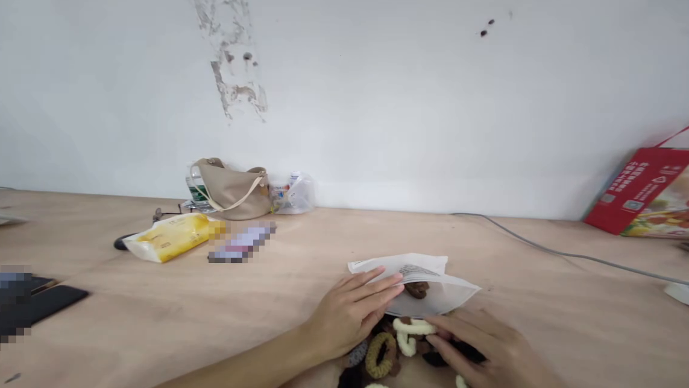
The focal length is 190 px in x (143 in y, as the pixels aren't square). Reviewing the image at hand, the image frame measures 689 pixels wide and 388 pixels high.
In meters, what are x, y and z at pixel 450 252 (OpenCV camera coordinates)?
(0.236, 0.173, 0.417)

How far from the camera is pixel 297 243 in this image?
457 millimetres

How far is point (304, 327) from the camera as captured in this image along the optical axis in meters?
0.224

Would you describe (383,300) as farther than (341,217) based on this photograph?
No

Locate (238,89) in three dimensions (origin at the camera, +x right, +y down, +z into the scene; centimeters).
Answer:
(-29.9, -39.5, 55.0)

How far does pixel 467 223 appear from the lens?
1.806 feet

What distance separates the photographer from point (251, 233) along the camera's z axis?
0.492 metres

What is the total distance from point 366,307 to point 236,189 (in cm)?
48.3

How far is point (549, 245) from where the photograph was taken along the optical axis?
0.438 metres

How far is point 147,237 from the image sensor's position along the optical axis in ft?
1.290

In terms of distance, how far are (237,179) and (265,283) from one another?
34.4cm

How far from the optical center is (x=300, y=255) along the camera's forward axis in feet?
1.347

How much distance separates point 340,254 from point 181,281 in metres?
0.294

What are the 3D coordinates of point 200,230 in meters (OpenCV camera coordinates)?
(-0.346, 0.116, 0.467)

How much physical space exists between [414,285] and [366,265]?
8.7 cm

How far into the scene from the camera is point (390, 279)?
0.253 m

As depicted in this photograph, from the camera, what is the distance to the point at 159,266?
1.281ft

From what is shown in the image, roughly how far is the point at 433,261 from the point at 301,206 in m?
0.402

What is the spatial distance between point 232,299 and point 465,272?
1.359 feet

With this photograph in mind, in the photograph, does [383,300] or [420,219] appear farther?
[420,219]
